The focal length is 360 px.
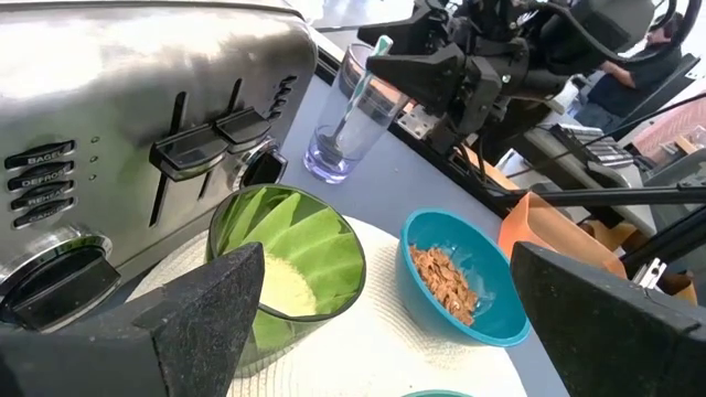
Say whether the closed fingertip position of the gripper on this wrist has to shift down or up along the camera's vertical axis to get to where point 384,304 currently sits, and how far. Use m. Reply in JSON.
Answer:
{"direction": "down", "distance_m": 0.083}

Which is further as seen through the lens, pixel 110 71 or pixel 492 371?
pixel 492 371

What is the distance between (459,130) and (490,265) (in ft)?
0.57

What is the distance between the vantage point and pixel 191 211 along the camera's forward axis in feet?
0.84

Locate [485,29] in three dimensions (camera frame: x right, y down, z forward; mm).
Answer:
(114, -152, 311)

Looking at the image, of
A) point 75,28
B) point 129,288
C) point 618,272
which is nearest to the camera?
point 75,28

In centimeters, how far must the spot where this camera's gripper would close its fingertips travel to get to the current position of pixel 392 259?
30.1

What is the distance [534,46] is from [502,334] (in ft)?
0.88

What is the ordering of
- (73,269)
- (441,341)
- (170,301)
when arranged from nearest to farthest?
(170,301), (73,269), (441,341)

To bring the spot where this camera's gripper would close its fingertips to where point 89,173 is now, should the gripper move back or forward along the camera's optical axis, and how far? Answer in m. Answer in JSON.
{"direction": "forward", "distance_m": 0.036}

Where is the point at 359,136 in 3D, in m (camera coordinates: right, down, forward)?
(0.004, -0.075, 0.408)

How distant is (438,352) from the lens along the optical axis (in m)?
0.34

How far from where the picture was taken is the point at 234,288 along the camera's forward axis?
86 millimetres

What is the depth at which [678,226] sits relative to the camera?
0.52 metres

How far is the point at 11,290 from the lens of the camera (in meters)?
0.15

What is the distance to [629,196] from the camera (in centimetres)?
52.3

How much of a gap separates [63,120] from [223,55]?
81mm

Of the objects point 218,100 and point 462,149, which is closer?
point 218,100

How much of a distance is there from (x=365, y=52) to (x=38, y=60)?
28.8 cm

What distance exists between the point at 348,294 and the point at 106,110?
0.14m

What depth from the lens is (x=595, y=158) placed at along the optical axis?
34.56 inches

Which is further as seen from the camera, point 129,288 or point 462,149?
point 462,149

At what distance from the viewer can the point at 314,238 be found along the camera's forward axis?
24.6 centimetres

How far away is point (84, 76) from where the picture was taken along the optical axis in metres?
0.12

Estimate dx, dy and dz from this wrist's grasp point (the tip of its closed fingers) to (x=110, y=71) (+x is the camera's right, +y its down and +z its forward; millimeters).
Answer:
(-103, -68, 23)

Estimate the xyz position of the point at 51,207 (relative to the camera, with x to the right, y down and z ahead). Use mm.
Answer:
(-122, 2, 141)

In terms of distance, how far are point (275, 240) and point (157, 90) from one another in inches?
5.12
